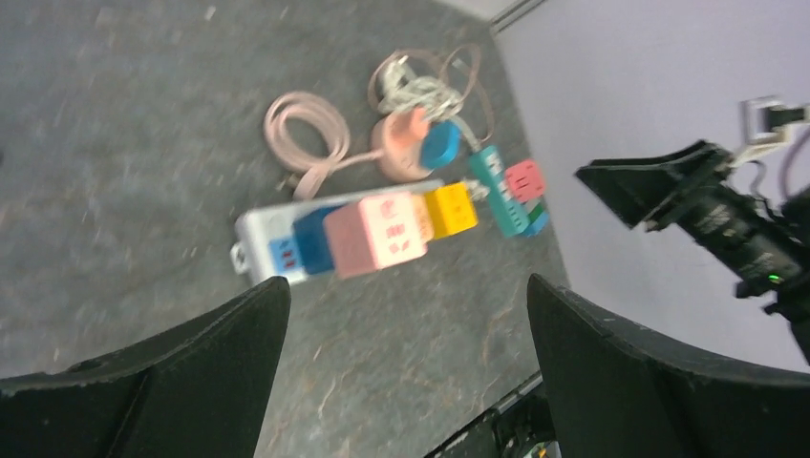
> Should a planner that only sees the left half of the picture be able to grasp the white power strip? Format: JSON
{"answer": "yes"}
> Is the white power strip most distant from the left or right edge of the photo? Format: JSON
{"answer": "right"}
